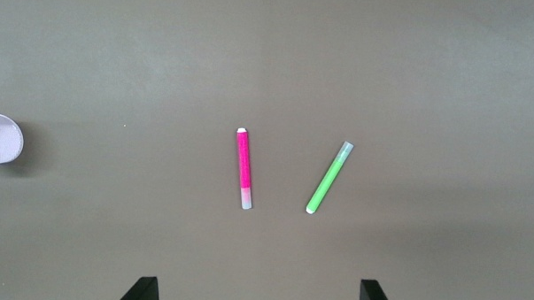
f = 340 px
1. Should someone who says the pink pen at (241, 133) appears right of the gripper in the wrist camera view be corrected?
yes
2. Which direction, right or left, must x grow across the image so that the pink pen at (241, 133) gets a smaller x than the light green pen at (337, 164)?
right
